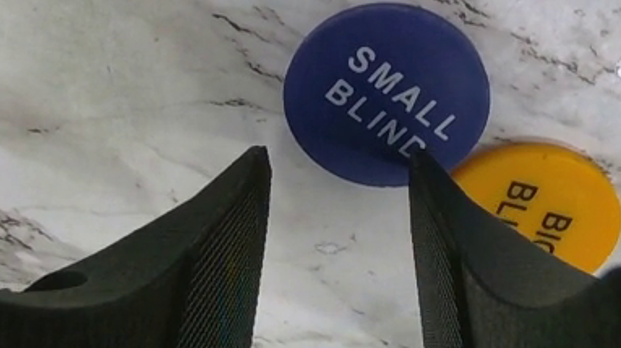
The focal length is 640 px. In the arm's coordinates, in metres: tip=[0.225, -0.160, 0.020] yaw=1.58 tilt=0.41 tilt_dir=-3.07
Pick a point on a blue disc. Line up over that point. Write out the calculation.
Blue disc: pixel (385, 81)
Spot straight below the gripper: (338, 159)
Error right in the image ≈ 0.010 m
Error up in the image ≈ 0.021 m
Image right, in the arm's axes = (cos(yaw), sin(yaw)) = (cos(1.58), sin(1.58)) = (-0.009, 1.000)
Image up, in the arm's axes = (-sin(yaw), cos(yaw)) = (-1.000, -0.009)
Move = error right × image right + error up × image up = 0.010 × (-0.009, 1.000) + 0.021 × (-1.000, -0.009) = (-0.021, 0.010) m
New position = tip + move = (0.225, -0.160) + (-0.021, 0.010) = (0.204, -0.150) m
Length of the move = √((-0.021)² + 0.010²) = 0.023 m
Lined up before the move (within 0.02 m)? 0.023 ≥ 0.02, so no
